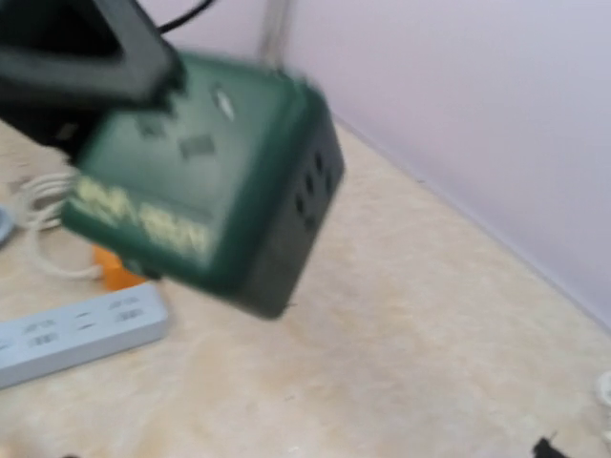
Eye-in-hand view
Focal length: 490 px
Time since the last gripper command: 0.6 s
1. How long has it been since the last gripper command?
It has been 0.6 s since the last gripper command.
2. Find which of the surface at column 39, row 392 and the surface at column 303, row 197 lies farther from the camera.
the surface at column 39, row 392
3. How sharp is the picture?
Rather blurry
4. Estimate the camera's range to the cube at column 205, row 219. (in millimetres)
roughly 103 mm
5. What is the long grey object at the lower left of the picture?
A power strip
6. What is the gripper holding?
A dark green box with slots
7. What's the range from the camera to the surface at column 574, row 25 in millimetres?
roughly 497 mm
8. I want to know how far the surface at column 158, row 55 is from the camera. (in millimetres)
roughly 113 mm
